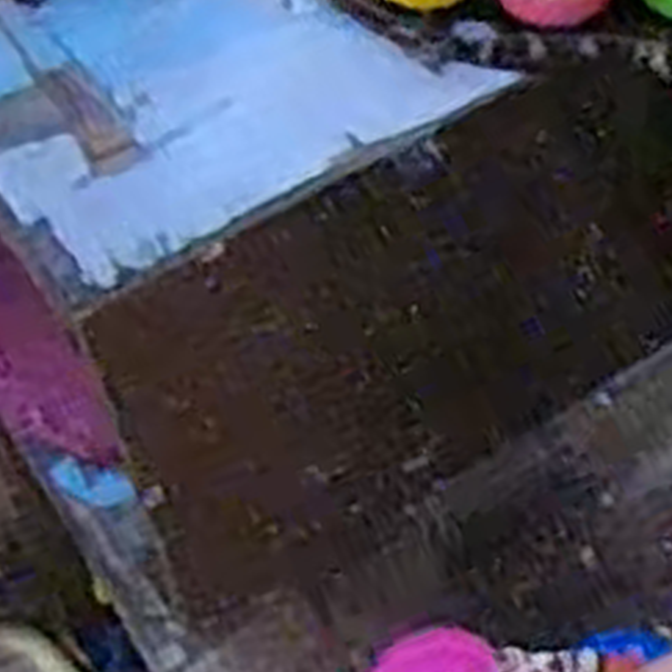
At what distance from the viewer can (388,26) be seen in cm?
74.7

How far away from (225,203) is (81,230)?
6.2 centimetres

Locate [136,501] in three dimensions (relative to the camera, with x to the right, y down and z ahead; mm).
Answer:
(-110, 91, 888)

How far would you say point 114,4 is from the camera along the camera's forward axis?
79.1 centimetres

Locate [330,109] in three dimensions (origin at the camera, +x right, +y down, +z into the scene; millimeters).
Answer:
(-3, -103, 707)

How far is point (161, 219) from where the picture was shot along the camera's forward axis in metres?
0.680

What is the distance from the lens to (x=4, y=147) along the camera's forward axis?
714mm

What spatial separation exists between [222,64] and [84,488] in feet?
0.892

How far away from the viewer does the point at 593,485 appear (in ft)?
2.848

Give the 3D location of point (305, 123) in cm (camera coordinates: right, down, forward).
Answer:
(-1.4, -9.6, 70.2)

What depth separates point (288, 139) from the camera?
2.287 ft

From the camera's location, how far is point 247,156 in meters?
0.696

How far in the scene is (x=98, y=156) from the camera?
0.711m

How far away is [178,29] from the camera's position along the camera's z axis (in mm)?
766
